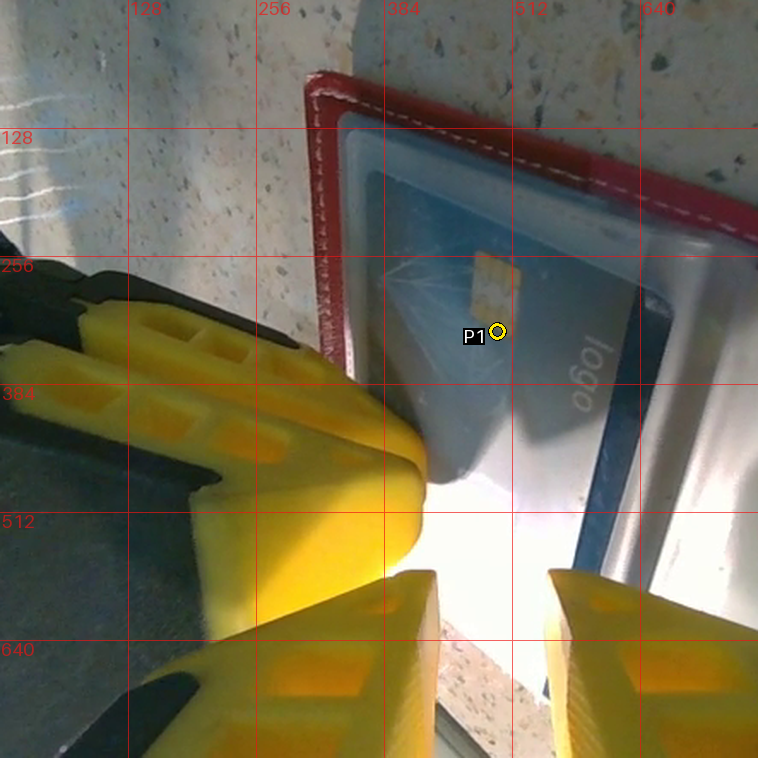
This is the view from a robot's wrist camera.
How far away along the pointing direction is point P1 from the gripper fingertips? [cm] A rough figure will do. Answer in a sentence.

Looking down the gripper's axis, the fingertips are behind point P1 by 2 cm.

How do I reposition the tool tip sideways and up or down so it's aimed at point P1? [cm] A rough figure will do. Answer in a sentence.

Pointing the fingers straight at point P1 calls for a shift of 0 cm to the right and 3 cm up.

